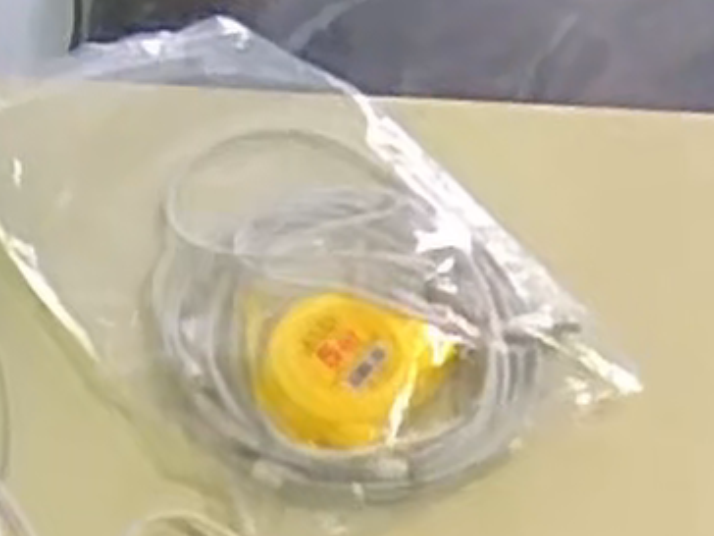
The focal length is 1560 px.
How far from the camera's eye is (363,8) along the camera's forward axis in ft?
5.936

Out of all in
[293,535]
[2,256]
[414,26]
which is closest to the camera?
[293,535]

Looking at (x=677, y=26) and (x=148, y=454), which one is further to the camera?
(x=677, y=26)

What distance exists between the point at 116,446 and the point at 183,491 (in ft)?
0.159

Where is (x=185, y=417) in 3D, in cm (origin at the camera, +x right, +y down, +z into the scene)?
(-7.3, 6.4, 66.7)

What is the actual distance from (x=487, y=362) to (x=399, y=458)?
0.220ft

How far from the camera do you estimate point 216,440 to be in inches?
26.16

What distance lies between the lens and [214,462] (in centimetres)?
66.0

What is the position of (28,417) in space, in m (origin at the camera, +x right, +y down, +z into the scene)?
(-0.151, 0.069, 0.712)

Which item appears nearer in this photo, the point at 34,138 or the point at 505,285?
the point at 505,285

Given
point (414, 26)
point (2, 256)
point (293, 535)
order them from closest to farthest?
point (293, 535)
point (2, 256)
point (414, 26)

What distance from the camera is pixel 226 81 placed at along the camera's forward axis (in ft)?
2.657

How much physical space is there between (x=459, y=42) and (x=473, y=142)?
1024 mm

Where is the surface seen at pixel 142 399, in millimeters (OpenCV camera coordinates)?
(-92, 57, 669)

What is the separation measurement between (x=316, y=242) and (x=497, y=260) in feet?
0.269

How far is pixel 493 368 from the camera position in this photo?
0.689 meters

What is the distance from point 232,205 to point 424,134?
0.336 feet

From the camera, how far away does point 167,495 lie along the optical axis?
652 mm

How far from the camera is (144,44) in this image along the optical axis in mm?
837

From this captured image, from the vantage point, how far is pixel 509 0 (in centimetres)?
181.2

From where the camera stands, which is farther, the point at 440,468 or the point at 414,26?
the point at 414,26

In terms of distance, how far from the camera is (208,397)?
0.672 metres

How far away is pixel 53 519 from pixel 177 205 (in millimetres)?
160
